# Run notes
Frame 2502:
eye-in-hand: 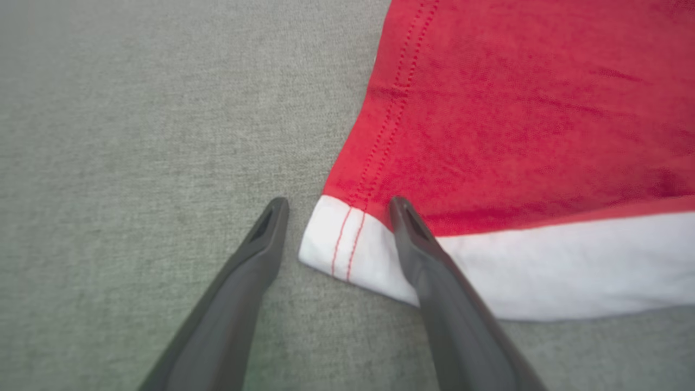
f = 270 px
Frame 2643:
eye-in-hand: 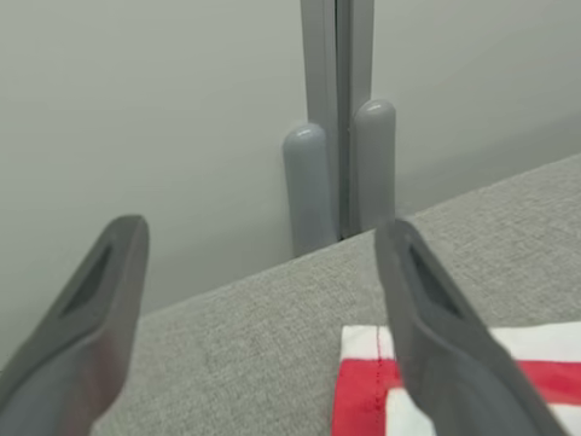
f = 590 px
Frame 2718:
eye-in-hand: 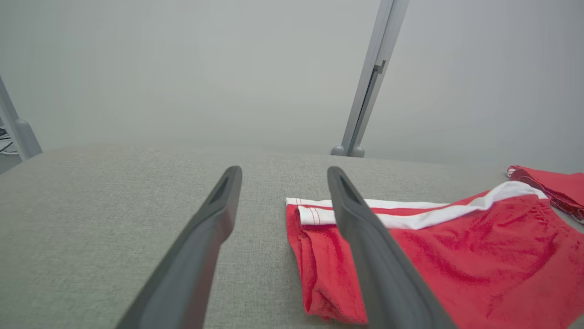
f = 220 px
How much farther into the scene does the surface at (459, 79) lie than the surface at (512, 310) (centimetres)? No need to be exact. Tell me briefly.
That's about 45 cm.
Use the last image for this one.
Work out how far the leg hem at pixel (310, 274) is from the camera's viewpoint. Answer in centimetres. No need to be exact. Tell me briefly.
Maybe 16 cm.
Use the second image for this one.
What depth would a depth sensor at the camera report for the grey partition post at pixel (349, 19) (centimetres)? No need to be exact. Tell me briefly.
Depth: 45 cm.
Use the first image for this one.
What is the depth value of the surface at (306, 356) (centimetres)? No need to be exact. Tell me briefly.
The depth is 8 cm.
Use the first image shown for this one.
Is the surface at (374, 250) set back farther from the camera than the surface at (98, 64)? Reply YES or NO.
NO
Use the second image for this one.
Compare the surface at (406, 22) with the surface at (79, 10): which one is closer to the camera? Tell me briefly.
The closer one is the surface at (79, 10).
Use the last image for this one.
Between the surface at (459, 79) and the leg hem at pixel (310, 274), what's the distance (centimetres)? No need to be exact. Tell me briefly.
72 cm or so.
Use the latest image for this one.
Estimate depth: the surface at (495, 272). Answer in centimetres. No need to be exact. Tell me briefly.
The depth is 20 cm.
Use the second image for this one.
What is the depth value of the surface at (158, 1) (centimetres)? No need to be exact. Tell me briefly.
The depth is 38 cm.
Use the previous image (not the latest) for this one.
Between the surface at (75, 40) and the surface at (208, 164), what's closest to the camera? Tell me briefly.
That's the surface at (75, 40).
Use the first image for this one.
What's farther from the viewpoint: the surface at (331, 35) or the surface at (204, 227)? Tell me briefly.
That's the surface at (331, 35).
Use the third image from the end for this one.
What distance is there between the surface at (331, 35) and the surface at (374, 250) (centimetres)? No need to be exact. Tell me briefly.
Estimated: 13 cm.
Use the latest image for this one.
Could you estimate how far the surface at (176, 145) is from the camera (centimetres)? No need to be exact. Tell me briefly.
Roughly 38 cm.
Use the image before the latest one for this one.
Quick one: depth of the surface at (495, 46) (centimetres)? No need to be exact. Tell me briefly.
It's about 51 cm away.
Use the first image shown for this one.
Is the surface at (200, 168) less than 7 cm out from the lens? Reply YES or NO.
NO
